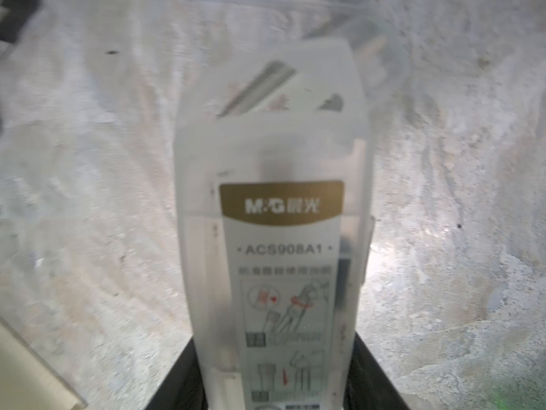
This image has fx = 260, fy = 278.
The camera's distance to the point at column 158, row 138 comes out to 19.1cm.
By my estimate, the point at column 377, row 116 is 16.0cm from the camera.
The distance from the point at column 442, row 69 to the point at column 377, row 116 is 4.1cm.
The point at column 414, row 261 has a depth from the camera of 17.9cm.
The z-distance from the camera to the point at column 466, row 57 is 14.4cm.
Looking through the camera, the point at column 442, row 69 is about 14.8cm away.
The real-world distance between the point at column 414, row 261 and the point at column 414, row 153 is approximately 6.7cm.
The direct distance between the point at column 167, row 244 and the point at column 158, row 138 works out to 7.8cm.
